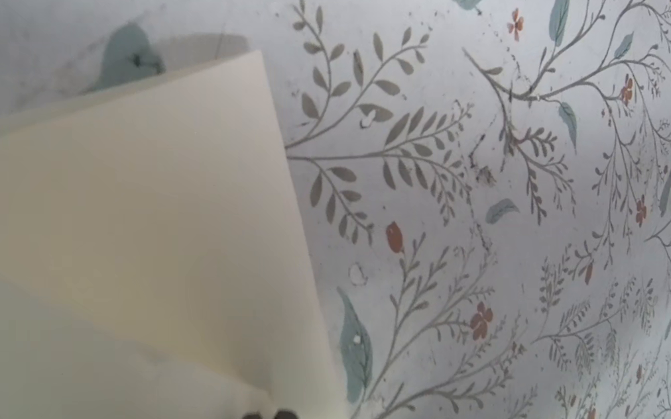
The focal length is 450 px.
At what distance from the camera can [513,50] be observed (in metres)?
0.174

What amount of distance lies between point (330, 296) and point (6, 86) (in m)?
0.085

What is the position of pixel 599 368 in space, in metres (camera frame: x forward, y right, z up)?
(0.277, 0.142, -0.081)

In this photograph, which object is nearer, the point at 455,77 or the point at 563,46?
the point at 455,77

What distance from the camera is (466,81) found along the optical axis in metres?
0.154

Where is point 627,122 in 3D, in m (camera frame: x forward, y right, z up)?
(0.269, 0.157, 0.046)

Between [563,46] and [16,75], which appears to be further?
[563,46]

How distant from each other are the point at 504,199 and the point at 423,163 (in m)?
0.054

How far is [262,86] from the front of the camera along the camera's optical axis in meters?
0.096

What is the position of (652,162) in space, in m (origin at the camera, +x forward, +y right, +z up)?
(0.308, 0.193, 0.029)

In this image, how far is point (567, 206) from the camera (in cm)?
22.4

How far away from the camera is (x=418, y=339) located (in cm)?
15.0

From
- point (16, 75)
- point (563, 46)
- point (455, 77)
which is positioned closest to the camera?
point (16, 75)

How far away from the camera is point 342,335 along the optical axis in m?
0.125

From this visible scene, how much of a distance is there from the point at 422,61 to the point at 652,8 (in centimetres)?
22.0

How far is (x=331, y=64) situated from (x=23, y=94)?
0.069 m

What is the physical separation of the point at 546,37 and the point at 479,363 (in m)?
0.124

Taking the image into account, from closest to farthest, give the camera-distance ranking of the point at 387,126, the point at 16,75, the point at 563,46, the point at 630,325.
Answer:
the point at 16,75
the point at 387,126
the point at 563,46
the point at 630,325

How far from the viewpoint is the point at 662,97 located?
0.309m

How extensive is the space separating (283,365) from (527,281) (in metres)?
0.130

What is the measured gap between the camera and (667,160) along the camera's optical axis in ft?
1.087

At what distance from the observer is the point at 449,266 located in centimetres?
15.9

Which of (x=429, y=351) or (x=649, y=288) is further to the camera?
(x=649, y=288)
